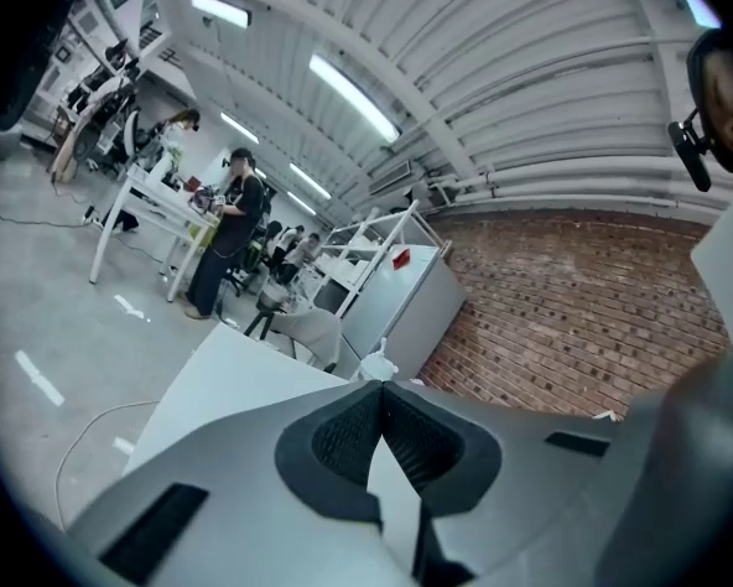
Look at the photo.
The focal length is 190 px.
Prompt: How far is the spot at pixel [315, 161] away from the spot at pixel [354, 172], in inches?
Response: roughly 52.2 inches

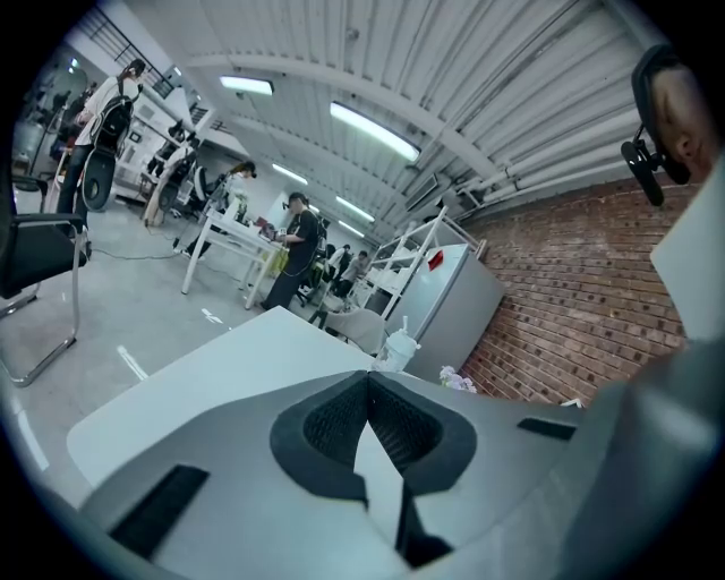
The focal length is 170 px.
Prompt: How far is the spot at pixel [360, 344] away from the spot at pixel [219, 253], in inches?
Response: roughly 137.4 inches

